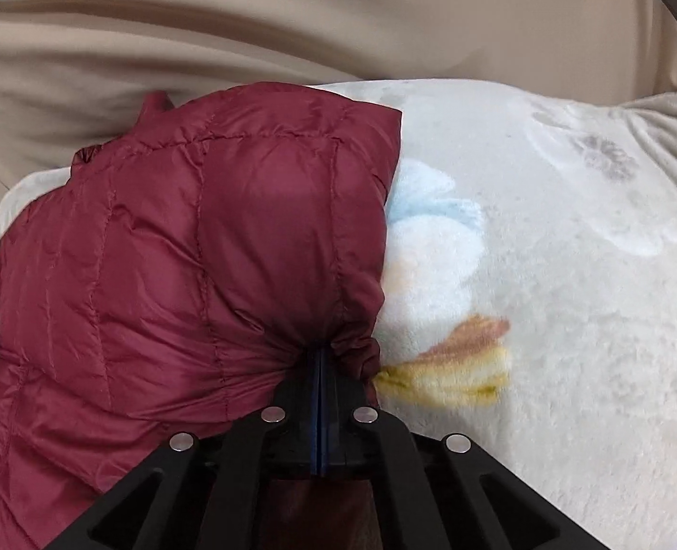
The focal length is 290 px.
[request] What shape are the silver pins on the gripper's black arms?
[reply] Round, like small discs
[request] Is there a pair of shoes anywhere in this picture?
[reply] No, there are no shoes in view.
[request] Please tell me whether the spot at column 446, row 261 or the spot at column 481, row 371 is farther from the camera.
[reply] The spot at column 446, row 261.
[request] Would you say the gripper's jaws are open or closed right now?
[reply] Closed, pinching the fabric
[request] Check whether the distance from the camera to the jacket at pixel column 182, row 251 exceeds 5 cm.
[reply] Yes.
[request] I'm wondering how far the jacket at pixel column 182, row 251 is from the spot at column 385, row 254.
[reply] 8 cm.
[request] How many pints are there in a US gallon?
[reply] There are eight pints in a US gallon.
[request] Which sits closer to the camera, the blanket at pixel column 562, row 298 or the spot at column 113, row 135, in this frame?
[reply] The blanket at pixel column 562, row 298.
